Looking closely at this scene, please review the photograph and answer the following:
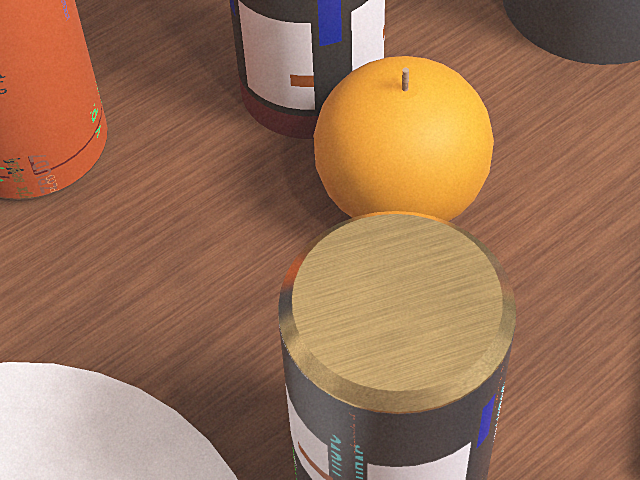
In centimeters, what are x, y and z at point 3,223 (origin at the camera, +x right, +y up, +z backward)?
(-13.2, 0.7, -51.0)

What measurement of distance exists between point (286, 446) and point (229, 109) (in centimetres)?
16.7

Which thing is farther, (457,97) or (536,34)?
(536,34)

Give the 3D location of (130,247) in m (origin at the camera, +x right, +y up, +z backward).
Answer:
(-0.077, -0.003, -0.501)

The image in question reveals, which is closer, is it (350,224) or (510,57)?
(350,224)

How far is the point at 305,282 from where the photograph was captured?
0.34 metres

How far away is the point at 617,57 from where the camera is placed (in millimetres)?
548

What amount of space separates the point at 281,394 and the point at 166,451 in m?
0.05

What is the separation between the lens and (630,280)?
19.04 inches

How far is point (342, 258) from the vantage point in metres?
0.35

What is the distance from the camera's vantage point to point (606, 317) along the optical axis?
1.555 feet

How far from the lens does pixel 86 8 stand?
58.3cm

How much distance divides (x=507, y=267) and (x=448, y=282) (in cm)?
15.4

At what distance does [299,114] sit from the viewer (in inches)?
20.42

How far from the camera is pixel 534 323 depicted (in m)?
0.47

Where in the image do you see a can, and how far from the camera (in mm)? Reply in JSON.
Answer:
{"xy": [395, 350], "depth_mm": 328}

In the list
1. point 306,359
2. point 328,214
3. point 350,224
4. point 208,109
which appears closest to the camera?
point 306,359

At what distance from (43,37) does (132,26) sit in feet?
0.41
